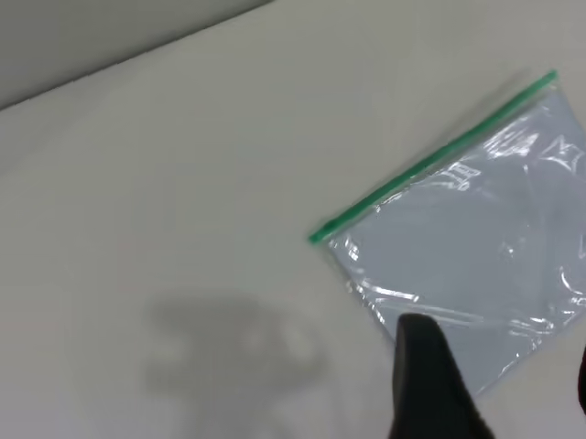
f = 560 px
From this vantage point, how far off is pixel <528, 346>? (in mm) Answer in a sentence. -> The z-distance from the camera to pixel <528, 346> is 593 mm.
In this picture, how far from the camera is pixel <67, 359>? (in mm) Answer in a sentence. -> Pixel <67, 359> sits 556 mm from the camera.
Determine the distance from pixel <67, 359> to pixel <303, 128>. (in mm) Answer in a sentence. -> Pixel <67, 359> and pixel <303, 128> are 340 mm apart.
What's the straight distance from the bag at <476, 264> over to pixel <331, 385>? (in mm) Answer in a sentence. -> The straight-line distance between the bag at <476, 264> and pixel <331, 385> is 201 mm.
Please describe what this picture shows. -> The picture shows a clear plastic bag with a green strip along one edge lying on a pale surface, with dark gripper fingers visible at the lower right.
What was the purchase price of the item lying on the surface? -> The photo cannot show that.
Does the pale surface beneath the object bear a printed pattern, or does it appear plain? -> The pale surface appears plain, with only shadows and soft reflections visible on it.
